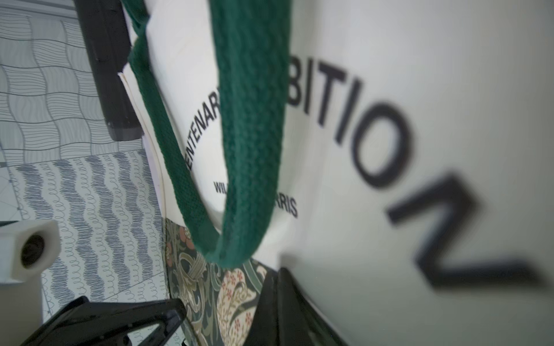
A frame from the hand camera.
- Estimate the distance from the camera to the spot at (200,127).
[A] 11.7 centimeters
[B] 20.1 centimeters
[C] 34.4 centimeters
- A
- I want to know how far the spot at (80,244) is from the camera.
[A] 48.4 centimeters
[B] 28.4 centimeters
- A
- I'd like to know the distance between the spot at (80,267) and the spot at (200,127).
[A] 32.7 centimeters
[B] 62.6 centimeters
- B
- Say how much deeper the spot at (150,103) sits than the spot at (164,53).
[A] 1.2 centimeters
[B] 2.5 centimeters
- B
